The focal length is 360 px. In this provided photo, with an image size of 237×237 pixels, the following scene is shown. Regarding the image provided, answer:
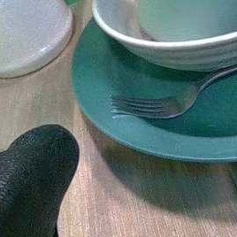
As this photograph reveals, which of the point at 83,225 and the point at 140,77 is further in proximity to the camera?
the point at 140,77

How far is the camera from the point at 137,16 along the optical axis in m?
0.255

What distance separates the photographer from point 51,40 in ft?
1.128

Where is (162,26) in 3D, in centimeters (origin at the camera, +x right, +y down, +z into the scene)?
(2.9, -6.0, 23.2)

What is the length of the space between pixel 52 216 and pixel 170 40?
16.9cm

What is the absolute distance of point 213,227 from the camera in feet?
0.656

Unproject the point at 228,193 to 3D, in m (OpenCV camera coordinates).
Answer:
(0.065, 0.044, 0.208)

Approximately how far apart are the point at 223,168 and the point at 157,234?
0.056 meters

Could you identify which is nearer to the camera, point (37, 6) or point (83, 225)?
point (83, 225)

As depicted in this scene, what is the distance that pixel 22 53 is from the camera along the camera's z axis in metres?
0.337

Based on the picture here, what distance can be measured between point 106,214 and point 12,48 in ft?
0.599

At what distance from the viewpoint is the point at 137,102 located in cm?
25.2

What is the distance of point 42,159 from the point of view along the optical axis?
83mm

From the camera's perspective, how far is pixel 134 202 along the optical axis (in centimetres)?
22.5

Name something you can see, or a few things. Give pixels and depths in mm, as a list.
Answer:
- metal fork (225, 74): 244 mm

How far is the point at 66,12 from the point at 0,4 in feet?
0.234

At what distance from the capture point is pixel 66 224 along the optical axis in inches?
9.14

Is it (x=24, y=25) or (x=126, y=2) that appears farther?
(x=24, y=25)
